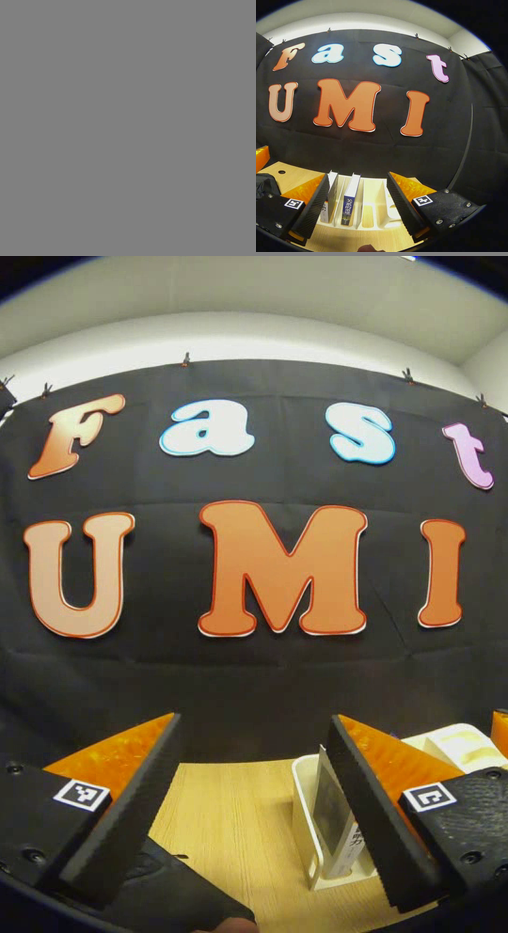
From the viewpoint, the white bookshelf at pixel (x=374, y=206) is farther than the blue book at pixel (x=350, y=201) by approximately 17.6 cm.
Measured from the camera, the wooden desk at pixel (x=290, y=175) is 45.9 cm away.
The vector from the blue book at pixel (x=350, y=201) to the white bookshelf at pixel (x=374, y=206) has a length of 27.2 cm.
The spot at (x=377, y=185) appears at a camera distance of 40.9 cm.
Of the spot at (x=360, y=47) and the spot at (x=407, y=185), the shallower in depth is the spot at (x=407, y=185).
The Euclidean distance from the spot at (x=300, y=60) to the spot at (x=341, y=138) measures 66.6 cm.
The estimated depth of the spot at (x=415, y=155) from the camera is 67.1 cm.
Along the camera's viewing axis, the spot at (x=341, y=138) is 58.6 cm out.
